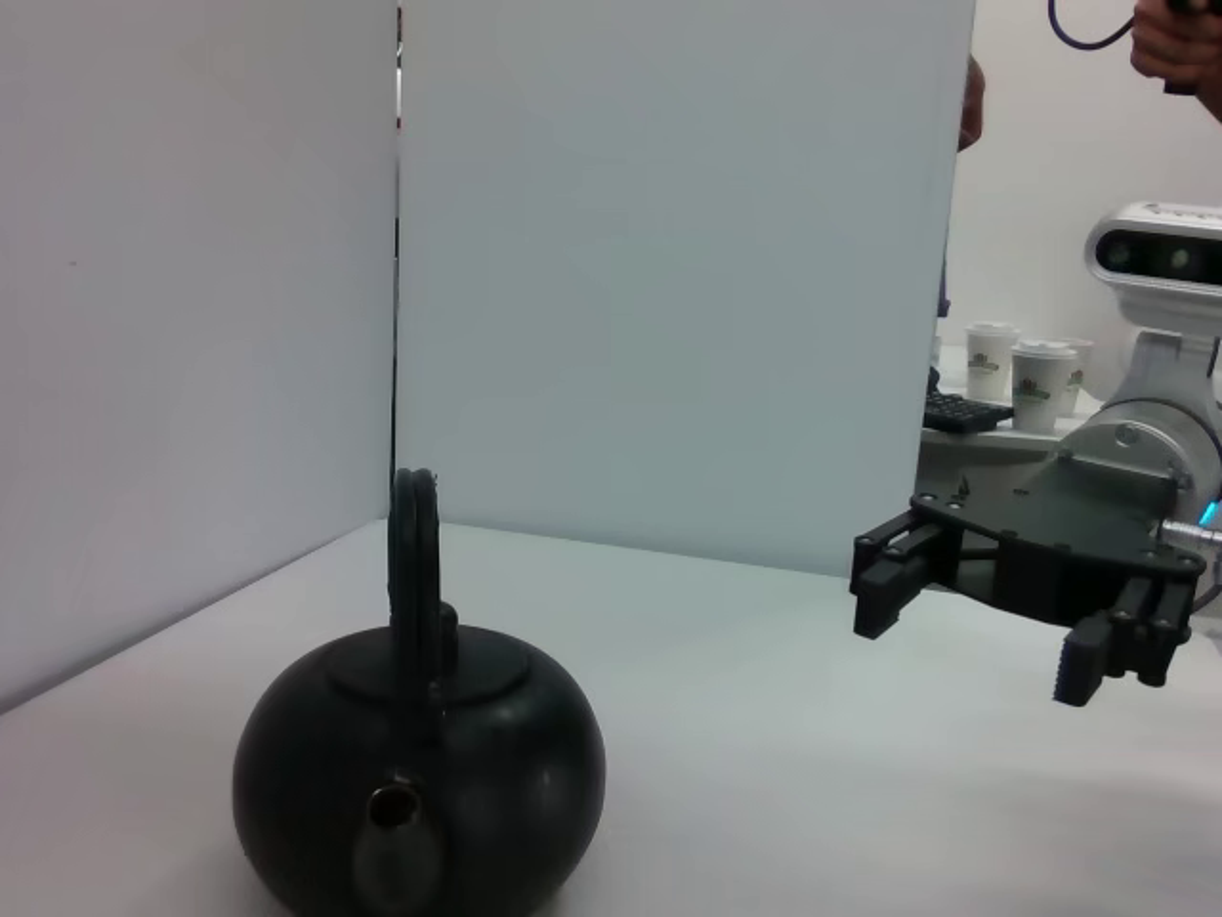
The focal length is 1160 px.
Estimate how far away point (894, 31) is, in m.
0.772
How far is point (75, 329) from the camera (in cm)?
58.1
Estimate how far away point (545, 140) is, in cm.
84.9
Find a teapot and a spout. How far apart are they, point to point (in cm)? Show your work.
Teapot: at (422, 763), depth ≈ 36.6 cm
Spout: at (396, 858), depth ≈ 35.5 cm
Offset across the image ≈ 2.7 cm
Depth offset = 36.6 − 35.5 = 1.1 cm
Distance = √(offset across the image² + depth offset²) = √(2.7² + 1.1²) = 2.9 cm
